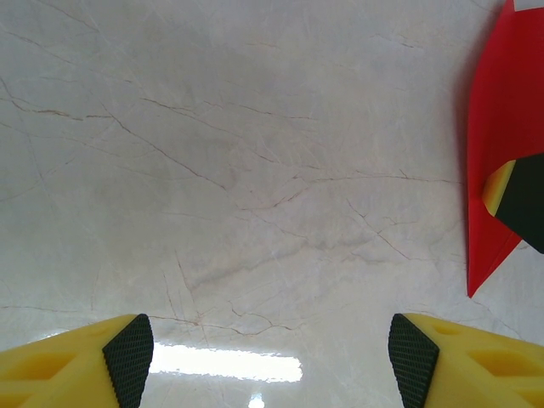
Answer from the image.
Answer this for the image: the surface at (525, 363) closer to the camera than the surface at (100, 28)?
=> Yes
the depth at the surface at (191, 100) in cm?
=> 15.7 cm
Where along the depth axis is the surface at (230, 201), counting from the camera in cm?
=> 16.6 cm
